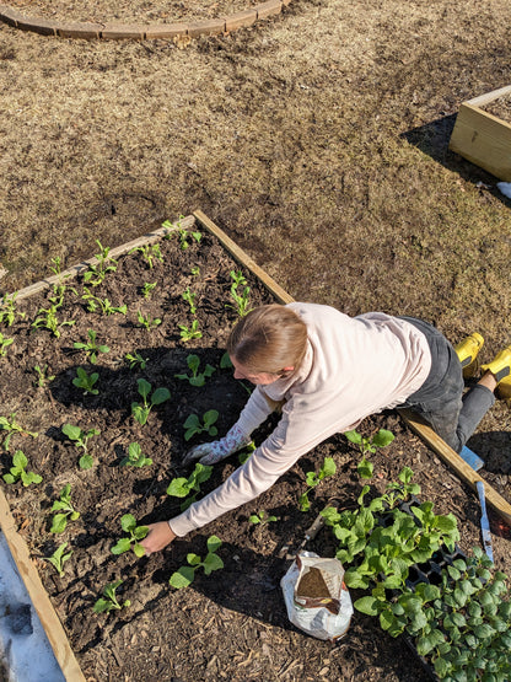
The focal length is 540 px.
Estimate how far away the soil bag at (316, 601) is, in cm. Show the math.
Endpoints: (316, 554), (316, 639)
Physical span ≈ 33.1 cm
Apparent span = 639 - 554 = 85 px
Depth = focal length × physical span / apparent span = 540 × 33.1 / 85 = 210.3 cm
